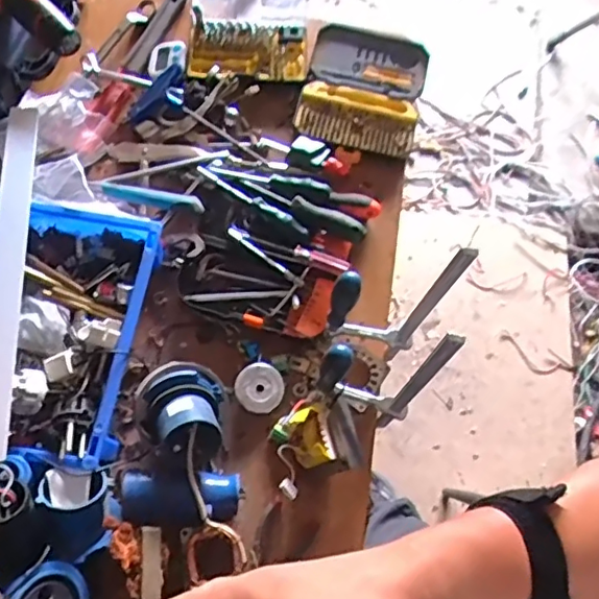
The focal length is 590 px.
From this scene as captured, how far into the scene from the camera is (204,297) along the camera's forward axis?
81.3cm

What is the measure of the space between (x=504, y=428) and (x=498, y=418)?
0.091ft

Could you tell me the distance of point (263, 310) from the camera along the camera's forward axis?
0.807m

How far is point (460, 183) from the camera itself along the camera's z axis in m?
1.818

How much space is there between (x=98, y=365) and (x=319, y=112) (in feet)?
1.662

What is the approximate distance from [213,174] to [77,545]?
0.509 metres

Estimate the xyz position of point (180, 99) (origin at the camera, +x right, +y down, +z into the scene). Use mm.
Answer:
(-183, -305, 905)

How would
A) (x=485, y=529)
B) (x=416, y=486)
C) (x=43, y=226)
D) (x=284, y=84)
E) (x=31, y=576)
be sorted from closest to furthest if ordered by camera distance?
(x=485, y=529)
(x=31, y=576)
(x=43, y=226)
(x=284, y=84)
(x=416, y=486)

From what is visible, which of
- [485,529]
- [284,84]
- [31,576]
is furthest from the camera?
[284,84]

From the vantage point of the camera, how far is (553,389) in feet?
5.166

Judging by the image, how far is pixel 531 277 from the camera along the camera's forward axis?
170.5 centimetres

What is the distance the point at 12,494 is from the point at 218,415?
240 mm

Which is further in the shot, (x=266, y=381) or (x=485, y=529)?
(x=266, y=381)

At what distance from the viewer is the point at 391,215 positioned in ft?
2.885

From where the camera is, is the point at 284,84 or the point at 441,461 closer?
the point at 284,84

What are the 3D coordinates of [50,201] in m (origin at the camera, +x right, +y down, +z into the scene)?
(-0.325, -0.127, 0.773)

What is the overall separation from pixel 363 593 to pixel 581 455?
1466mm

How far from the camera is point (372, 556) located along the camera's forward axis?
9.82 inches

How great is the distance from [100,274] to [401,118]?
0.506 meters

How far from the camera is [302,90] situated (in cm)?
95.0

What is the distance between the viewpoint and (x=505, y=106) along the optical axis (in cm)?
182.9

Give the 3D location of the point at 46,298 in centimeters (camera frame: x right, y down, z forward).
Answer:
(-31.4, -0.1, 73.5)

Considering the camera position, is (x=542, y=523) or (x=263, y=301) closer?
(x=542, y=523)
